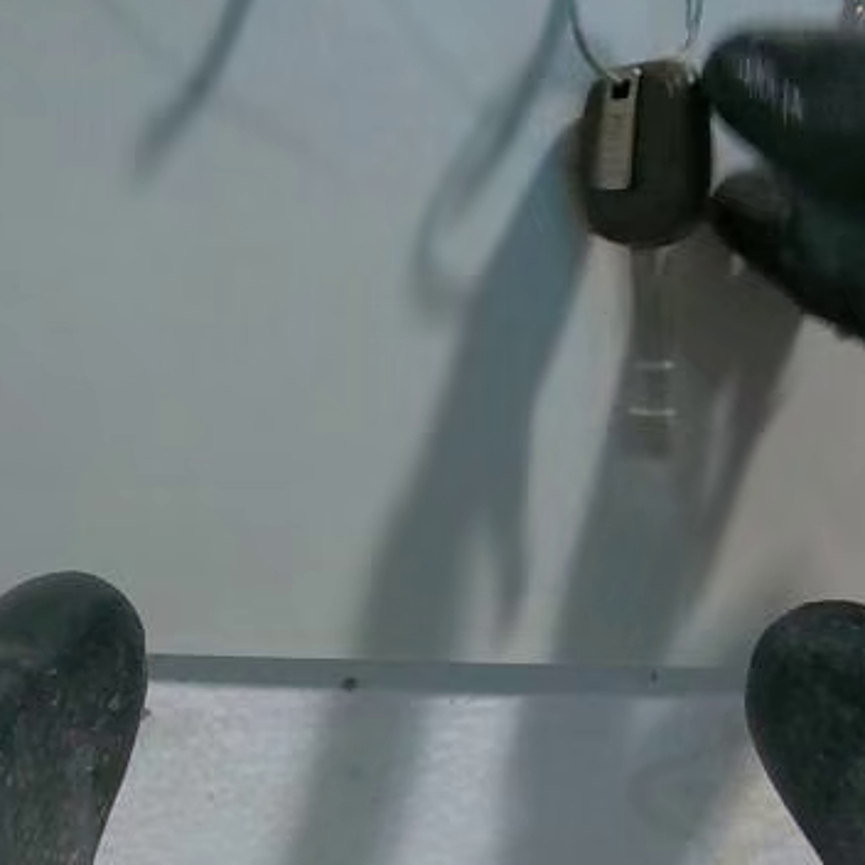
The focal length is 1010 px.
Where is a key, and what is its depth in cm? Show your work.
Pixel: (647, 146)
Opposite edges: (645, 65), (645, 246)
Size in the image = 246 - 65 = 181 px
True size ~ 3.4 cm
Depth = focal length * true size / size in the image = 1010 * 3.4 / 181 = 19.0 cm
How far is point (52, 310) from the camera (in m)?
0.207
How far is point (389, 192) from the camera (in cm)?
20.9
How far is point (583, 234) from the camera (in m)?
0.219
